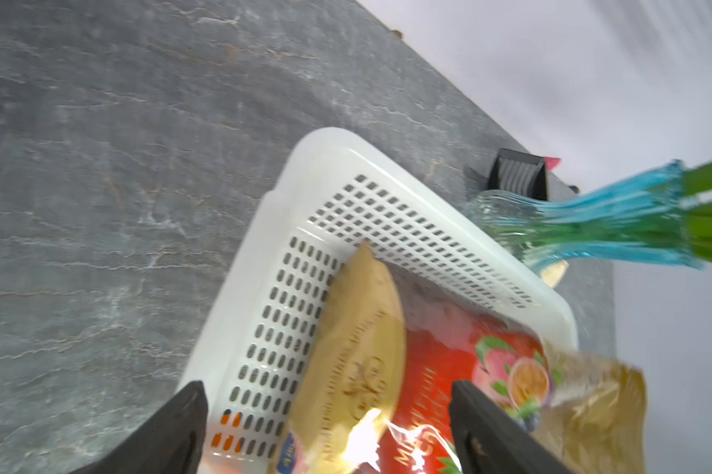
### How deep is the white basket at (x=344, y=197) relative to the fingertips, in the gripper's pointing direction? Roughly is fine.
6 inches ahead.

### The white basket is on the left or the right of the end effector?
Right for the white basket.

